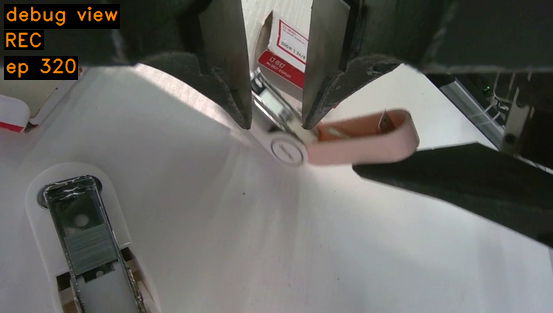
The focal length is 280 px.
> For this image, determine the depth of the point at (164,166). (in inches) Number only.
5.2
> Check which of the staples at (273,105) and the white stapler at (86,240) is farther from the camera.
staples
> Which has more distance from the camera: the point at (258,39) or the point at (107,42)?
point at (258,39)
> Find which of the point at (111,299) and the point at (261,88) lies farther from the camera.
point at (261,88)
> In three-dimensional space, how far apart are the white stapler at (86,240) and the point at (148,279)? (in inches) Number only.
1.3
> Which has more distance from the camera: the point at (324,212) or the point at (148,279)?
point at (324,212)
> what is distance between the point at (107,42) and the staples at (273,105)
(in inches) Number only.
5.1
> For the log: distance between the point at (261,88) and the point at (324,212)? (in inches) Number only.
3.5
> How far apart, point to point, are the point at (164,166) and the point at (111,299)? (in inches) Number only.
2.3
